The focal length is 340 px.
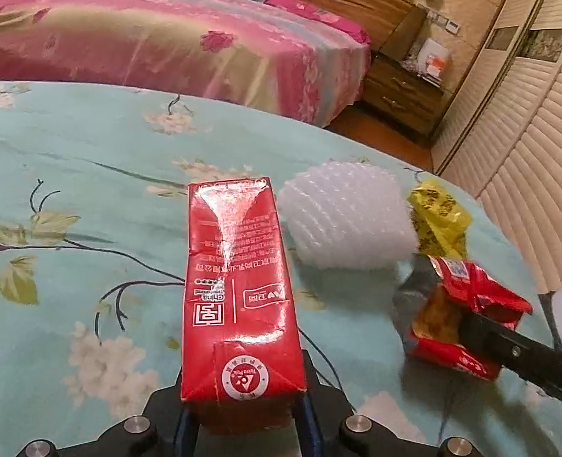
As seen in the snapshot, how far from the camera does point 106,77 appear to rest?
2.034ft

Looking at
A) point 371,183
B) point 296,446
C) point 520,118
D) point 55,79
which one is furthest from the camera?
point 520,118

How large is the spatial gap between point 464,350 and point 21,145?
31.2cm

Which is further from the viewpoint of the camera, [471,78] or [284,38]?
[471,78]

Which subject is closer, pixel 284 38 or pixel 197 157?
pixel 197 157

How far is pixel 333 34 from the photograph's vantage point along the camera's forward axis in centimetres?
144.1

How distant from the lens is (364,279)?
209mm

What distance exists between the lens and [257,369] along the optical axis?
0.261ft

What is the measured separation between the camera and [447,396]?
16.2cm

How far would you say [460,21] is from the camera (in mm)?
1940

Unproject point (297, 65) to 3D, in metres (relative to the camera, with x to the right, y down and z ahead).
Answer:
(0.045, -0.373, 0.722)

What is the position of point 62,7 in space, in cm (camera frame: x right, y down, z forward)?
(-54.9, -62.3, 63.3)

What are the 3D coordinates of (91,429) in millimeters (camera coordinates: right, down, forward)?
(-68, 71, 95)

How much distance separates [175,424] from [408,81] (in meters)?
2.430

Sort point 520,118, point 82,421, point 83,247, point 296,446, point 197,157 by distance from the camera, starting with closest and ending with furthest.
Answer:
1. point 82,421
2. point 296,446
3. point 83,247
4. point 197,157
5. point 520,118

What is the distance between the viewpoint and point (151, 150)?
0.764ft

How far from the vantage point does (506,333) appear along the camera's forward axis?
0.461 ft

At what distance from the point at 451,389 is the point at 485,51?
259.6cm

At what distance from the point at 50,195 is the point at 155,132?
0.107m

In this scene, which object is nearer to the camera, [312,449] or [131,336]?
[312,449]

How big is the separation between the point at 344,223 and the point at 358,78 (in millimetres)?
1833

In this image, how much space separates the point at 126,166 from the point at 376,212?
161mm

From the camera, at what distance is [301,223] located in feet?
0.624
